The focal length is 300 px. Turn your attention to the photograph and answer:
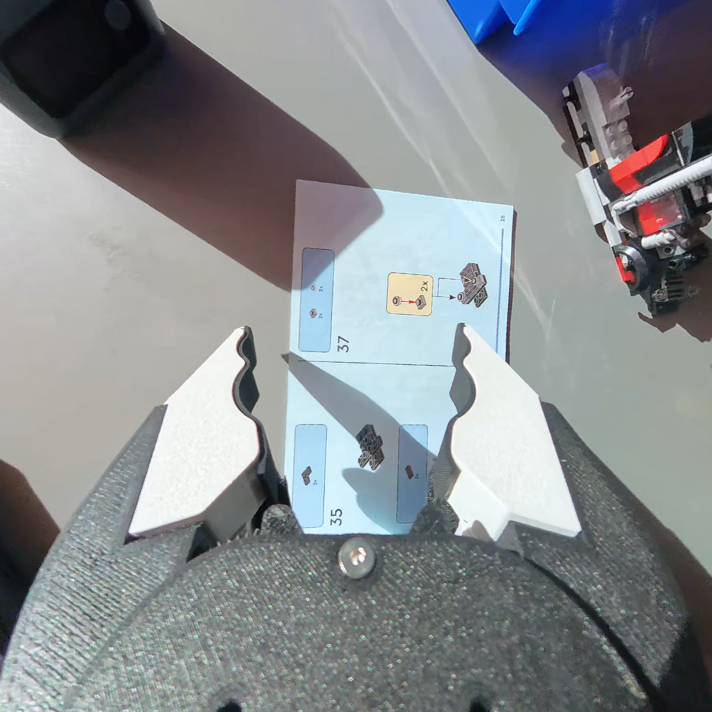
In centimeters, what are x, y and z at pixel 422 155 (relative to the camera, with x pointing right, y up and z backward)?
(3.8, 11.4, -16.9)

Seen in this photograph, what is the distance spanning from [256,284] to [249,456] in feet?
0.359

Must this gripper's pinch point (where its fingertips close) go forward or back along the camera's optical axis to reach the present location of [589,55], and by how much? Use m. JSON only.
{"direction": "forward", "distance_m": 0.030}

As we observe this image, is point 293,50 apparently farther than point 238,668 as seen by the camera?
Yes

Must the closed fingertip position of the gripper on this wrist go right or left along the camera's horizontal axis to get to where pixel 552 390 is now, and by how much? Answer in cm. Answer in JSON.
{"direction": "right", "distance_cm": 12.2}

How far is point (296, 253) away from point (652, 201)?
0.616ft

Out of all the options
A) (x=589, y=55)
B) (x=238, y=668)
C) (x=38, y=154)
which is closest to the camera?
(x=238, y=668)

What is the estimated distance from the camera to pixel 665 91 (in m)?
0.190

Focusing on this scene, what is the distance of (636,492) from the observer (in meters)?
0.196

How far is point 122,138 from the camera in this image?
147mm

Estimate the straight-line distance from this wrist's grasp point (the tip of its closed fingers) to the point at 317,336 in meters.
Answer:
0.024

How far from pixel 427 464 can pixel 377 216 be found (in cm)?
14.3

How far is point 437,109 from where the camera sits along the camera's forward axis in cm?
16.9

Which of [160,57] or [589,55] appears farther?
[589,55]

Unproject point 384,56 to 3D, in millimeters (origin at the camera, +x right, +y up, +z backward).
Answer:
(16, 164, -164)

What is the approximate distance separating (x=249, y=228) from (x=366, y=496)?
0.522 feet

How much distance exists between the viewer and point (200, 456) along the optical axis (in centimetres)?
7.2

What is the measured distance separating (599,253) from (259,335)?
0.696 feet

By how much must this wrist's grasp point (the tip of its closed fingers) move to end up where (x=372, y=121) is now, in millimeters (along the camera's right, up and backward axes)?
(9, 113, -12)

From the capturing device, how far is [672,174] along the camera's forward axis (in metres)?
0.138

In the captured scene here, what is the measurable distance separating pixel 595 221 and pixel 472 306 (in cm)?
9.3

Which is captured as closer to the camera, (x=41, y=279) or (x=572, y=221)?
(x=41, y=279)

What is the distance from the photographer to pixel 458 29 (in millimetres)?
170

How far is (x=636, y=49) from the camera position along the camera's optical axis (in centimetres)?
18.6

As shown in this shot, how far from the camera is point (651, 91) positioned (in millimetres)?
189

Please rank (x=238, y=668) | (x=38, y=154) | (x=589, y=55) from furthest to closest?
(x=589, y=55), (x=38, y=154), (x=238, y=668)

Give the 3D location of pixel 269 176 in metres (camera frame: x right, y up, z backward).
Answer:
(-0.045, 0.095, -0.157)
